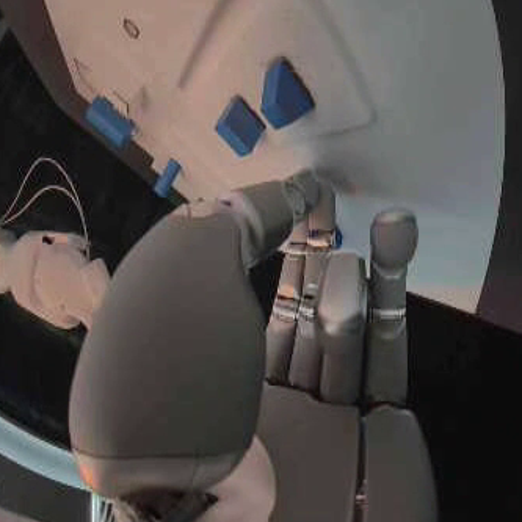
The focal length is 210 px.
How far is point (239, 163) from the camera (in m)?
0.161
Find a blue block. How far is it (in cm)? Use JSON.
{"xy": [286, 99], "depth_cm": 6.8}
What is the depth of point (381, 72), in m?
0.052
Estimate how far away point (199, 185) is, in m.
0.257
